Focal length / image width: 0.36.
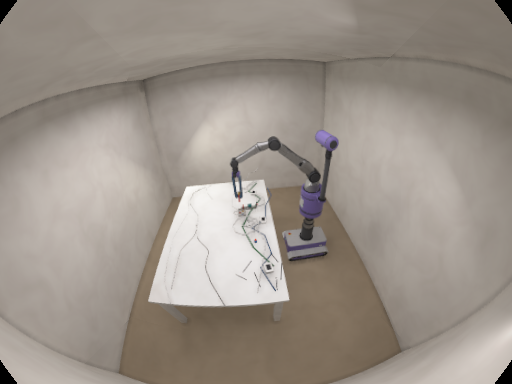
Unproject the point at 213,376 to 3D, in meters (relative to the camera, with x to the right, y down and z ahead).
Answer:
(-0.435, 1.889, 1.174)

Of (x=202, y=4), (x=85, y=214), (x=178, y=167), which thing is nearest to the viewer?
(x=202, y=4)

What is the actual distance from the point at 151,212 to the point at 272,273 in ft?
7.979

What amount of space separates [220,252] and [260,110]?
245.8cm

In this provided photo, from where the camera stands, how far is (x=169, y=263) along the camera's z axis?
1.619 meters

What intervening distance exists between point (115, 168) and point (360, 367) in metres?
3.776

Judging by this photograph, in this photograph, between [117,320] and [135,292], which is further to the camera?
[135,292]

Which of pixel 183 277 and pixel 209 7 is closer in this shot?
pixel 209 7

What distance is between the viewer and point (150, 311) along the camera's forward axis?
1.766 metres

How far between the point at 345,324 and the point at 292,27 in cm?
282.8

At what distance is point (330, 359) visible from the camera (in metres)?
1.249

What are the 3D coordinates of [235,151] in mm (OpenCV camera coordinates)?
(-391, -773, 3449)

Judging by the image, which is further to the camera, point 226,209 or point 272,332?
point 226,209

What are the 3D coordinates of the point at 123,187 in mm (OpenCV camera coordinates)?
(-1852, -63, 2119)

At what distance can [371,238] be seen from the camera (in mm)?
2057

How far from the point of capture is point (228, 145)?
11.052 feet

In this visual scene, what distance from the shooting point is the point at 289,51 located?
1.821 metres

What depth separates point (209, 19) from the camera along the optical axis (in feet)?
2.158

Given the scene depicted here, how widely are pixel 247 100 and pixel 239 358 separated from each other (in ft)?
12.040

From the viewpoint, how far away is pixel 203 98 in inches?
111.35

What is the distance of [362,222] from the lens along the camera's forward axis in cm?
228.3

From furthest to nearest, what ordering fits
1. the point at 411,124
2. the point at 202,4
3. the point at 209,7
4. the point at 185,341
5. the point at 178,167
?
the point at 178,167
the point at 185,341
the point at 411,124
the point at 209,7
the point at 202,4

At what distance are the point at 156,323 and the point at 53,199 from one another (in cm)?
181.0
